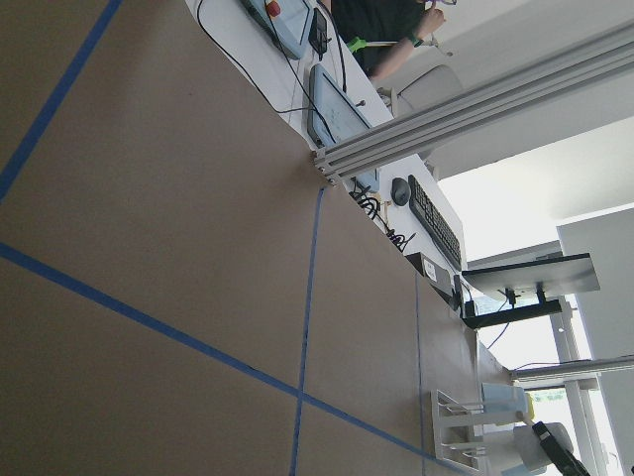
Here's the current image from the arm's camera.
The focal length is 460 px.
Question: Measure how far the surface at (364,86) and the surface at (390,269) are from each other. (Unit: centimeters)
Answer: 69.0 cm.

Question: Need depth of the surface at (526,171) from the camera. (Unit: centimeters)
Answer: 252.2 cm.

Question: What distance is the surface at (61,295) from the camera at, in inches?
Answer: 14.4 in.

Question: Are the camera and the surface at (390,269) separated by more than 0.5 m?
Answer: Yes.

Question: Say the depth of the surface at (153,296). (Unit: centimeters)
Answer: 43.9 cm.

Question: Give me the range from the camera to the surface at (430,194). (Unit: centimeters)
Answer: 171.5 cm.

